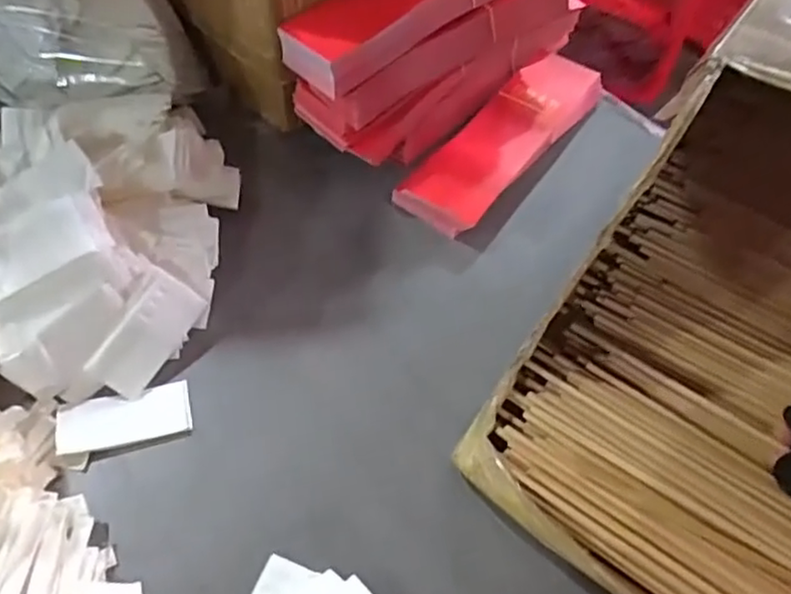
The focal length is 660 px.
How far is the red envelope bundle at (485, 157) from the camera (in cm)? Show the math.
Edge pixels: (423, 220), (581, 65)
Real span ≈ 23.0 cm
Span in pixels = √((581 − 423)² + (220 − 65)²) = 221 px
Depth = focal length × real span / span in pixels = 660 × 23.0 / 221 = 68.7 cm
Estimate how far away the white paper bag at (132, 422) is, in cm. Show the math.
Edge pixels: (54, 434), (190, 406)
Real span ≈ 10.5 cm
Span in pixels = √((190 − 54)² + (434 − 406)²) = 139 px
Depth = focal length × real span / span in pixels = 660 × 10.5 / 139 = 49.9 cm
